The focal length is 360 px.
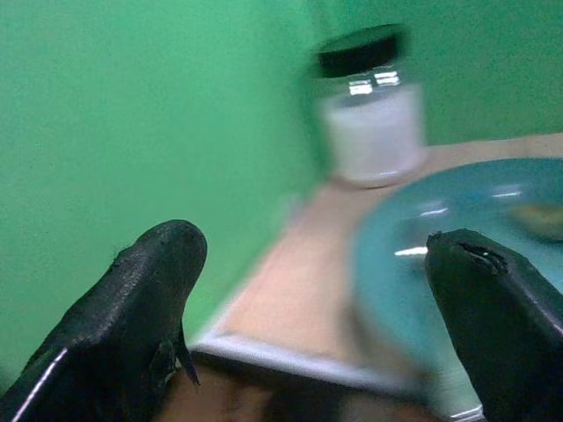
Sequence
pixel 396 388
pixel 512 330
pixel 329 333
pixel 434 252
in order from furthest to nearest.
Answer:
pixel 329 333 > pixel 396 388 > pixel 434 252 > pixel 512 330

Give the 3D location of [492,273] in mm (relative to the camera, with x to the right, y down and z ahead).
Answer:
(41, 12, 70)

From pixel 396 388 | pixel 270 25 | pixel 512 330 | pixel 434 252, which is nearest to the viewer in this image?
pixel 512 330

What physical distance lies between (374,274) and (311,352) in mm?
73

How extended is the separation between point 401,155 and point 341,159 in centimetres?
7.1

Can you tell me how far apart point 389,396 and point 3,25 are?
289 mm

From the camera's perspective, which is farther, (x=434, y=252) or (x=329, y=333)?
(x=329, y=333)

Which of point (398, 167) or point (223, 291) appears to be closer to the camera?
point (223, 291)

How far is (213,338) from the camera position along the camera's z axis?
0.296 metres

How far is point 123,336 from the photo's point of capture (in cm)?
6.2

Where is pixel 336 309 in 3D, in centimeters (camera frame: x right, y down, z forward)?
(4.1, 7.6, 27.8)

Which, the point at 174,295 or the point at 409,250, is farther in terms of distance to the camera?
the point at 409,250

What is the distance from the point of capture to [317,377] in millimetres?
240

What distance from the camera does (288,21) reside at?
366 mm

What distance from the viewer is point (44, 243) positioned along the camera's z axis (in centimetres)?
19.1

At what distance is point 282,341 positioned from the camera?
27.2 centimetres

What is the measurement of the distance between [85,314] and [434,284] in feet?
0.263

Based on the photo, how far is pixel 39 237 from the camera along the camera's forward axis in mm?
189

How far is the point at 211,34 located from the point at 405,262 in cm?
23.8

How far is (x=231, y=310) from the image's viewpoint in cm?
31.3

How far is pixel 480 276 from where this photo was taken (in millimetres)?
73

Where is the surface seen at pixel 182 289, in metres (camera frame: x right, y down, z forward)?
(-0.024, 0.018, 0.085)
